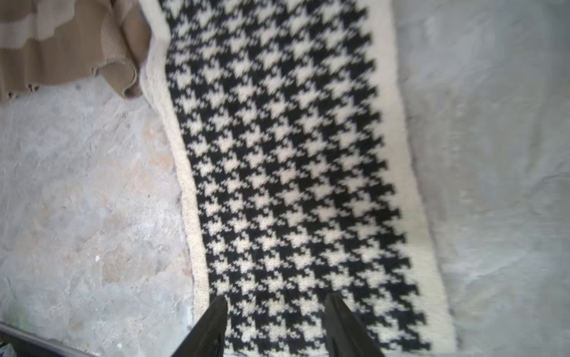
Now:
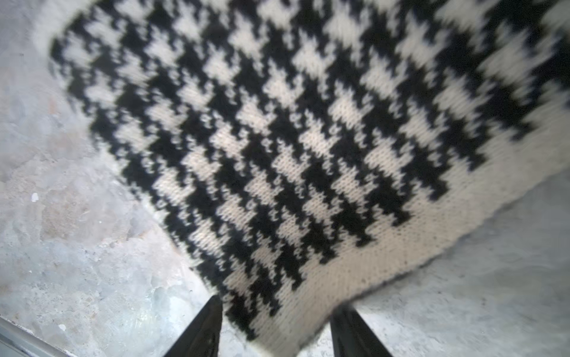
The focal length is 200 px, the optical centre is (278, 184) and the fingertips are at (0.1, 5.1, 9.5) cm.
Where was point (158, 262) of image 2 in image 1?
[176, 284]
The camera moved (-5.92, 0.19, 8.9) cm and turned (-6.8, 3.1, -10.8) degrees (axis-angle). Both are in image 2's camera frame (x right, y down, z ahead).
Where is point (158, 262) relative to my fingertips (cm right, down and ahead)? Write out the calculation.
In image 1: (176, 284)
Lens distortion: small, but non-square pixels can throw off triangulation
Depth by eye ≈ 14.9 cm
Right of the camera ≈ -8.9 cm
Down from the camera ≈ 5.4 cm
From the fingertips = (right, down, depth) - fingertips = (-8.9, 5.4, 14.9) - (0.1, 5.1, 9.5) = (-9.0, 0.3, 5.4) cm
Would closing now pinch that exact spot? no
